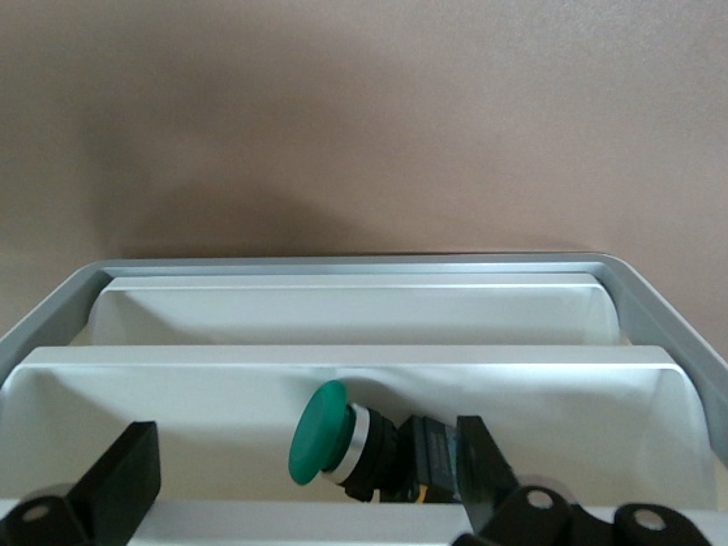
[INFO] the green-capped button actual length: 3.6 cm
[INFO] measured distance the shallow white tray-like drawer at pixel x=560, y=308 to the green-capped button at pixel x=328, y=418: 13.3 cm
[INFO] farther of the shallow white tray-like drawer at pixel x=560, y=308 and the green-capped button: the shallow white tray-like drawer
